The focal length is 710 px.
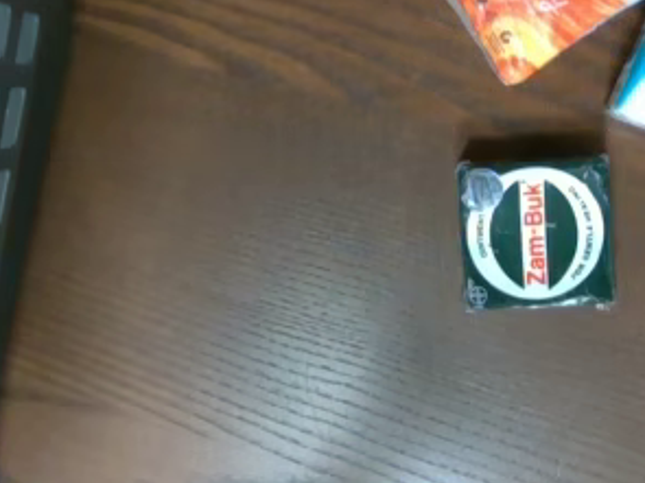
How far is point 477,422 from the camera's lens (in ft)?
1.10

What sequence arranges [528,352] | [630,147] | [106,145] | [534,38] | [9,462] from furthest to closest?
[9,462] > [106,145] > [528,352] > [630,147] > [534,38]

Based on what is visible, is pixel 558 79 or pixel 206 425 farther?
pixel 206 425

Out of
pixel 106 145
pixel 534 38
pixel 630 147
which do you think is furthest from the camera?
pixel 106 145

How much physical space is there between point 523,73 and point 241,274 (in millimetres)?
159

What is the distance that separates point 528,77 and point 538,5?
1.64 inches

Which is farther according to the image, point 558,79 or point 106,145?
point 106,145

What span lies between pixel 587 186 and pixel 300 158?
128mm

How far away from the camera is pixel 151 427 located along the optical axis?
36.8cm

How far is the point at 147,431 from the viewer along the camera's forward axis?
36.9 cm

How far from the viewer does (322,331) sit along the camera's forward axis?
0.34 m

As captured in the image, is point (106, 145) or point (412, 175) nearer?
point (412, 175)

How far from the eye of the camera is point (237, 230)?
344 mm

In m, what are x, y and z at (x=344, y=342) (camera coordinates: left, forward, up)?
(-0.011, 0.342, -0.048)

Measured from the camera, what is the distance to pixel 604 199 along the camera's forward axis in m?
0.29

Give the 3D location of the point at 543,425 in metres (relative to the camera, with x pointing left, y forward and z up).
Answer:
(-0.103, 0.329, -0.086)

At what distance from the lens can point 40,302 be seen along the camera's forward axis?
0.37 metres

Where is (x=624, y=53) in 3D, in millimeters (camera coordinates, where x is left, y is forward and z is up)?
(-129, 299, 80)

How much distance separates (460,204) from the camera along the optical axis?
30.1 centimetres

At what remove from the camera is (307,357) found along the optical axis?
0.35 m

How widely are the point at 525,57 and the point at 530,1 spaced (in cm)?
2.2

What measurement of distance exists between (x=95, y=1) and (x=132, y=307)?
15.0cm

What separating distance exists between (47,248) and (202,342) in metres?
0.09
